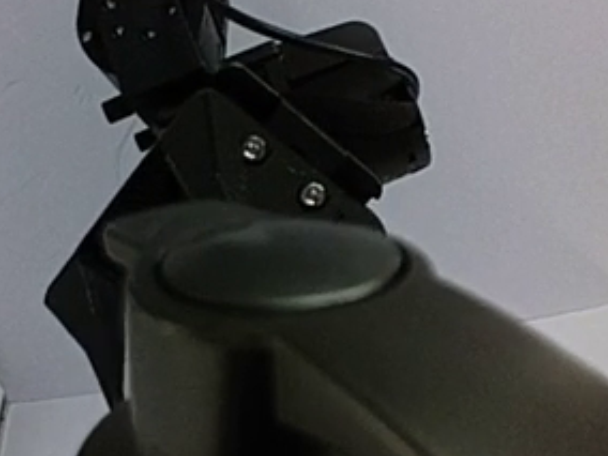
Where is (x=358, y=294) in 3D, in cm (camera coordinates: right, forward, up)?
(0.3, 4.6, -0.4)

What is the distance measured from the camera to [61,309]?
0.661ft

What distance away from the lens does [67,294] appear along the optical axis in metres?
0.20

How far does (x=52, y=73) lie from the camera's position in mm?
710

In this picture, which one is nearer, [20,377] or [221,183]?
[221,183]

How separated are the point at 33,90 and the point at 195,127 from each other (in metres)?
0.59

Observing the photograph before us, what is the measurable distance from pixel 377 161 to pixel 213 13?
0.319 ft

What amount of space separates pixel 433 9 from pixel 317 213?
0.58m

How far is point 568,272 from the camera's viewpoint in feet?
3.19

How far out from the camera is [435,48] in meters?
0.75

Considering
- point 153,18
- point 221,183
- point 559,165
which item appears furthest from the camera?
point 559,165

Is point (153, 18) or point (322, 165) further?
point (153, 18)

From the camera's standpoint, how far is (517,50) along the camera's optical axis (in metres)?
0.76

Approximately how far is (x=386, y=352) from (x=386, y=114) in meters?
0.26

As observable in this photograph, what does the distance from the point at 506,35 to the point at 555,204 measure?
250mm

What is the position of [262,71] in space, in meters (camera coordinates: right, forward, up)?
(-0.017, 0.304, 0.065)

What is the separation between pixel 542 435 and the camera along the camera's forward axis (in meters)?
0.04

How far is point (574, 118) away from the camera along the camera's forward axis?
823mm

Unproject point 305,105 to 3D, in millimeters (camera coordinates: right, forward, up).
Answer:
(1, 299, 50)

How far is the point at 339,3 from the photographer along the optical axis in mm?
709

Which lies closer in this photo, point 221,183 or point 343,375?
point 343,375

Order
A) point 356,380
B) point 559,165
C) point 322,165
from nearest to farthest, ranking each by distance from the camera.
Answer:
point 356,380 → point 322,165 → point 559,165

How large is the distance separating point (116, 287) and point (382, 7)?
1.905ft
